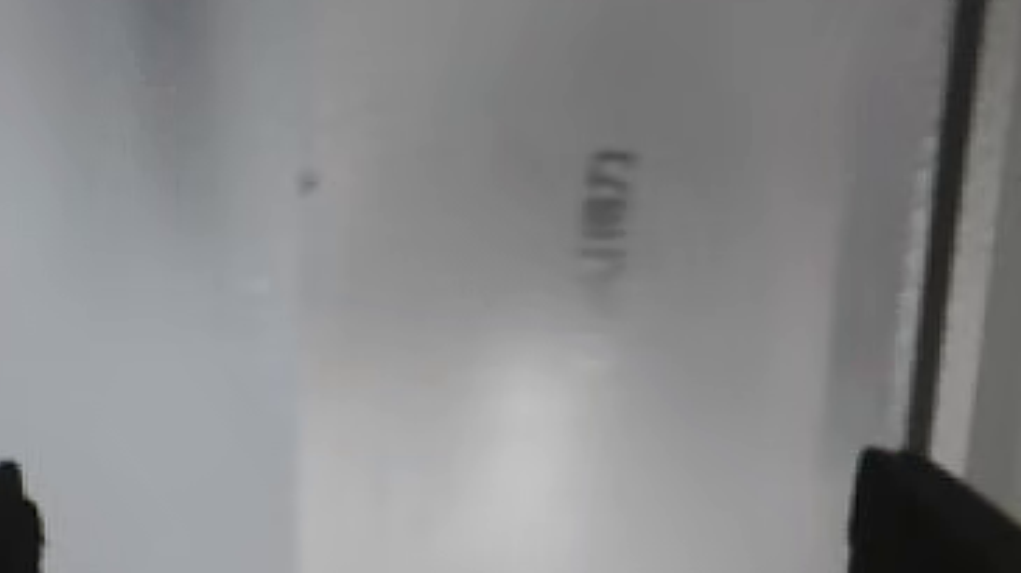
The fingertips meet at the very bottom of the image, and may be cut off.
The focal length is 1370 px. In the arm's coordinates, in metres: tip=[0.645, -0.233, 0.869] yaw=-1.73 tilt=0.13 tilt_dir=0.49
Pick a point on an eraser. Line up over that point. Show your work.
Eraser: pixel (616, 208)
Going straight down, the gripper lands at: (460, 378)
Offset right in the image ≈ 0.017 m
Offset up in the image ≈ 0.021 m
Image right, in the arm's axes = (cos(yaw), sin(yaw)) = (cos(-1.73), sin(-1.73)) = (-0.159, -0.987)
Image up, in the arm's axes = (-sin(yaw), cos(yaw)) = (0.987, -0.159)
Move = offset right × image right + offset up × image up = 0.017 × (-0.159, -0.987) + 0.021 × (0.987, -0.159) = (0.018, -0.020) m
Goal = tip + move = (0.645, -0.233) + (0.018, -0.020) = (0.663, -0.253) m
Length of the move = √(0.018² + (-0.020)²) = 0.027 m
Already lined up (within 0.02 m)? 0.027 ≥ 0.02, so no
